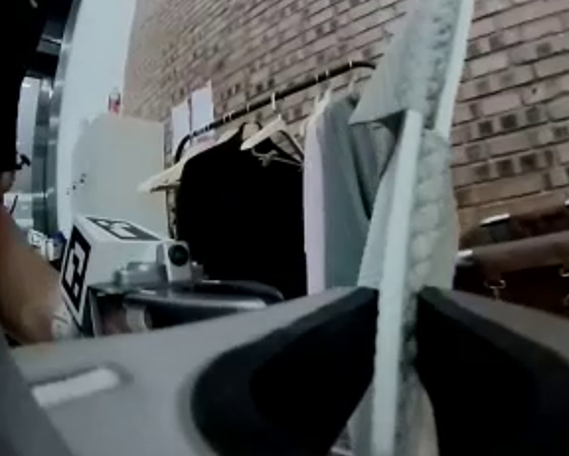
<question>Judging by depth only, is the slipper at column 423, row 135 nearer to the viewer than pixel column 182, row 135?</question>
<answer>yes</answer>
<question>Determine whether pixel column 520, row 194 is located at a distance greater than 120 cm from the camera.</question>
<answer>no</answer>
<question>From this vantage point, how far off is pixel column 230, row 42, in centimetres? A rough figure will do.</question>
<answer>Depth: 140 cm.</answer>
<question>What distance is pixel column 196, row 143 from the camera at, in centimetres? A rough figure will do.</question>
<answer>Maybe 127 cm.</answer>
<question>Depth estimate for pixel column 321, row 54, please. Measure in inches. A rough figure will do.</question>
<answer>It's 40 in away.</answer>
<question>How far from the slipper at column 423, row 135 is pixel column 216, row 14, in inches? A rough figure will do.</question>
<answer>73 in</answer>
